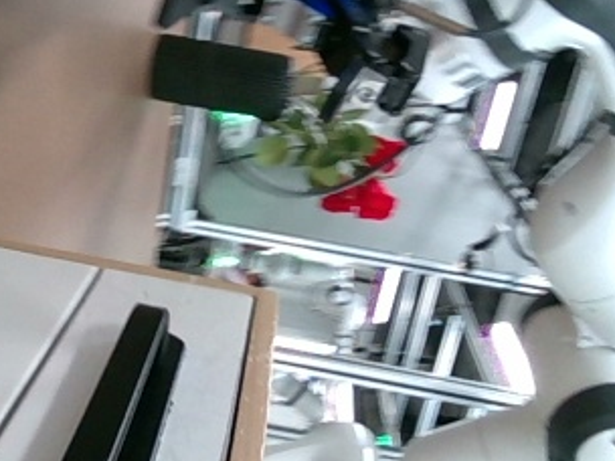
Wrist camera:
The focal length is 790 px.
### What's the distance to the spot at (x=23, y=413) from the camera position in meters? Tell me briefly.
Depth: 0.282 meters.

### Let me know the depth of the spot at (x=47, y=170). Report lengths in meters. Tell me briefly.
Its depth is about 0.678 meters.

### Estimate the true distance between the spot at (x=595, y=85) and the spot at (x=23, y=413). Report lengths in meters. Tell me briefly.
I'd say 0.493 meters.

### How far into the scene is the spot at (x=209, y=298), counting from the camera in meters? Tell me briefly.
The spot at (x=209, y=298) sits about 0.391 meters away.

